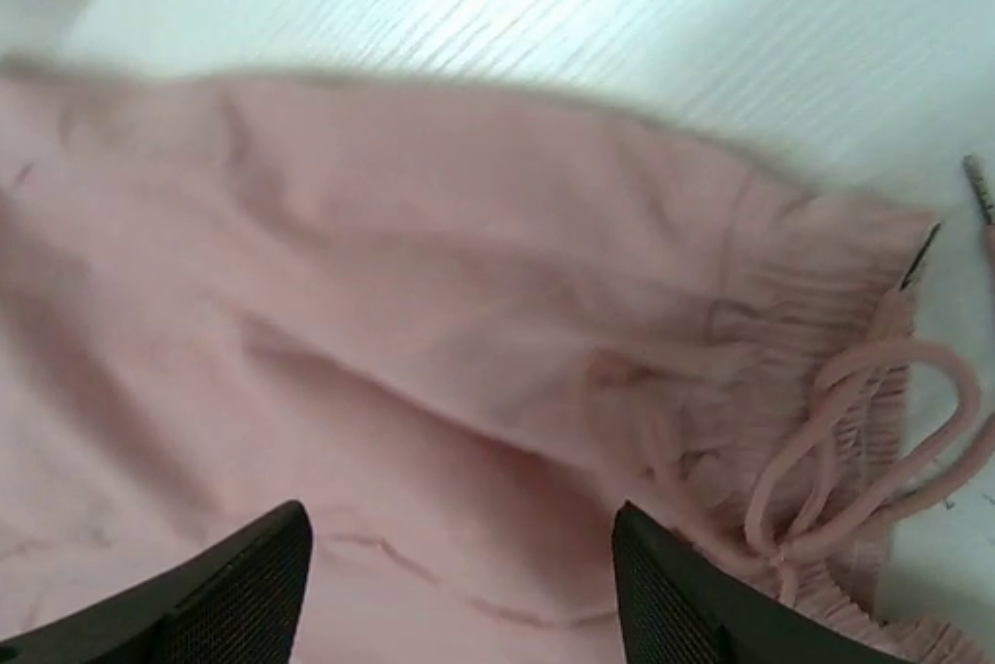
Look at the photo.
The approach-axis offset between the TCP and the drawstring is 5.3 centimetres.
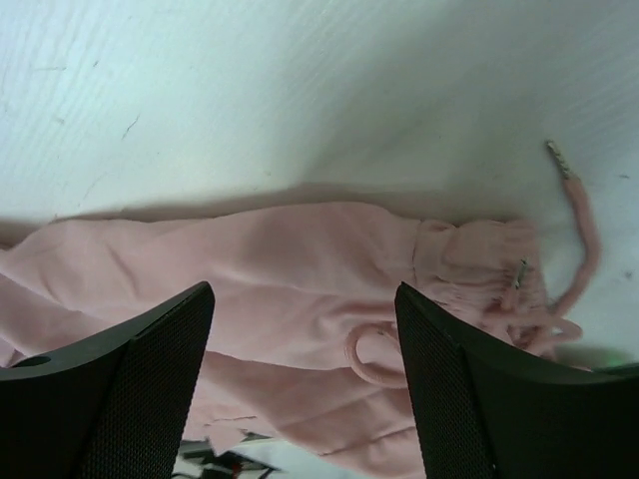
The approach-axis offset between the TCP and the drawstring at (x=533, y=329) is 0.9 centimetres.
